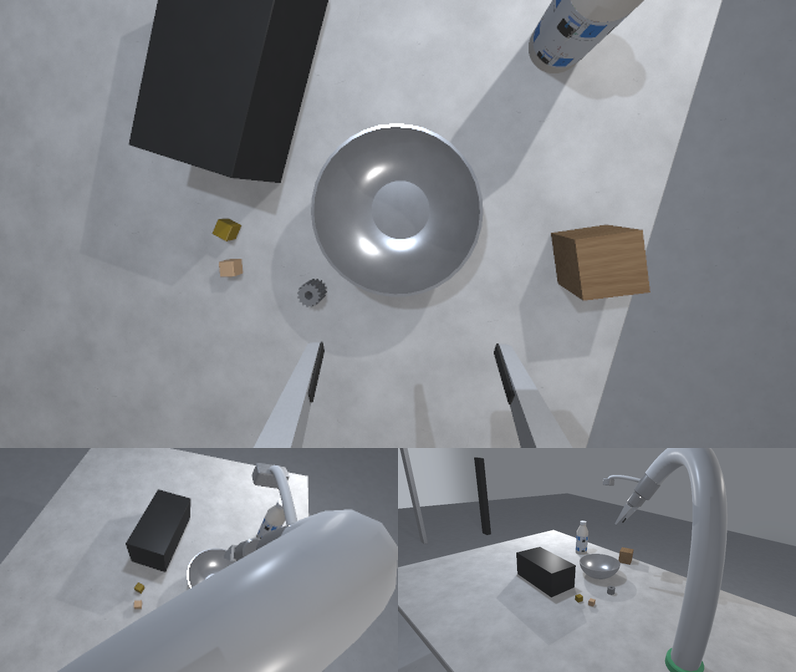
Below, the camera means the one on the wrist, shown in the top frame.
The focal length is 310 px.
Is the box located at (227, 82) or the block located at (227, 230) the nearer one?
box

Please report the distance between the lens and the gear located at (307, 297). Measure in millimetres. Just the number.
358

The cube located at (600, 262) or the bowl located at (396, 210): which one is farther away from the camera?
bowl

What's the as-the-crow-flies distance from point (132, 208) to the cube located at (600, 262)? Measure in millimetres. Just the number.
542

